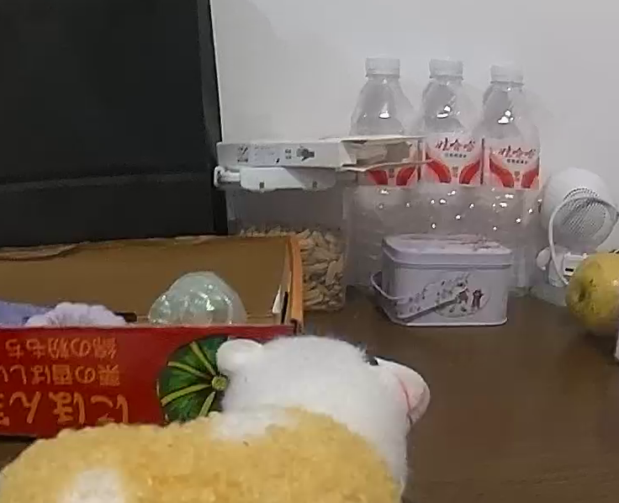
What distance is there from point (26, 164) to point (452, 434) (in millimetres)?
408

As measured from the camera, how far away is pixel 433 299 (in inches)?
19.95

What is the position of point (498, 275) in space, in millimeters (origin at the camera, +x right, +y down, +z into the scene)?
(160, 16, 512)

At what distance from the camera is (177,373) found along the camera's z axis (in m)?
0.292

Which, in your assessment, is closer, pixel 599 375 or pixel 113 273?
pixel 599 375

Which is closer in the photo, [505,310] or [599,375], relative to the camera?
[599,375]

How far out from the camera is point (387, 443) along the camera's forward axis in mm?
141

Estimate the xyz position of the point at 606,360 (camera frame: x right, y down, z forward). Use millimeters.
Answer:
(233, 74, 442)

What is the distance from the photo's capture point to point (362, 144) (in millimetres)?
471

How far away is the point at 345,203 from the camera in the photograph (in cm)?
52.5

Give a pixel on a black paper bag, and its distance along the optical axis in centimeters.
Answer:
[78, 103], 49.4 centimeters

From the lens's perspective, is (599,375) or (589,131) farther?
(589,131)

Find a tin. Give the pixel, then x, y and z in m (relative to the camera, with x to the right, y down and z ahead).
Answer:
[444, 280], at (0.111, 0.021, 0.505)

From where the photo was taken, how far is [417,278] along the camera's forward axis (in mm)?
504

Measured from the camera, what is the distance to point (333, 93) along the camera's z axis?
60.9 centimetres

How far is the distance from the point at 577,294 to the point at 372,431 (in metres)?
0.406

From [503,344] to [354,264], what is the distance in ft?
0.546

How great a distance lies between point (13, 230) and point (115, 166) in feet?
0.366

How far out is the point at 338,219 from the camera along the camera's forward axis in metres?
0.528

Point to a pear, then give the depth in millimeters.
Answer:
(600, 288), 467 millimeters
